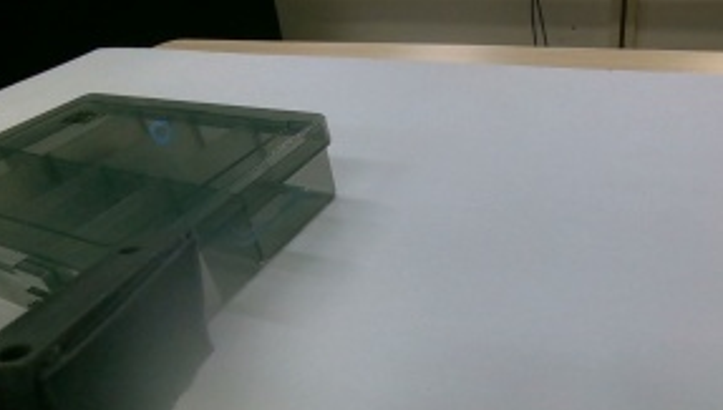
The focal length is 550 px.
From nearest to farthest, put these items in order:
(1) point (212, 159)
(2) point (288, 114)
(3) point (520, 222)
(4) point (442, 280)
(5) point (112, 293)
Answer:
(5) point (112, 293) < (4) point (442, 280) < (3) point (520, 222) < (1) point (212, 159) < (2) point (288, 114)

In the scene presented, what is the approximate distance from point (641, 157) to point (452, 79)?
6.76 inches

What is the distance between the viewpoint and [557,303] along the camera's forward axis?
0.204m

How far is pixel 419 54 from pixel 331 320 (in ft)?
1.252

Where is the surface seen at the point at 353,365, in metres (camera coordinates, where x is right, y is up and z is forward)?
(-0.002, -0.059, 0.200)

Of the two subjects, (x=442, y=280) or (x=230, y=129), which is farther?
(x=230, y=129)

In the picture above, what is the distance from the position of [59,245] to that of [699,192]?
27.6cm

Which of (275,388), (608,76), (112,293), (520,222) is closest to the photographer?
(112,293)

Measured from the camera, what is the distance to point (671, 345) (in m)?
0.176

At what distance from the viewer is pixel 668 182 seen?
9.93 inches

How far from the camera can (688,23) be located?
1316 millimetres

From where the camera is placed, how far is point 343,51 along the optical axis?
0.593 m

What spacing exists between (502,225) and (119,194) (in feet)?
0.595

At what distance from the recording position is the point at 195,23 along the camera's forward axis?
126.6 centimetres

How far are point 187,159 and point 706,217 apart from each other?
0.246 m

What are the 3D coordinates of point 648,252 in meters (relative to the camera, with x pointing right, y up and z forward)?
(0.119, -0.020, 0.216)

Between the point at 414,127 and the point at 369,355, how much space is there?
0.618 feet

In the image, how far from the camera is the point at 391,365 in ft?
0.644

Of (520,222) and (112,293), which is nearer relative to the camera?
(112,293)

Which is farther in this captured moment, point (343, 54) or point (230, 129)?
point (343, 54)

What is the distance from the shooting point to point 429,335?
0.204 metres

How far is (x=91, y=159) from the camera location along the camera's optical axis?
12.18 inches

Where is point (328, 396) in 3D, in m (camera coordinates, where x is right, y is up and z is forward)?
(-0.011, -0.067, 0.192)
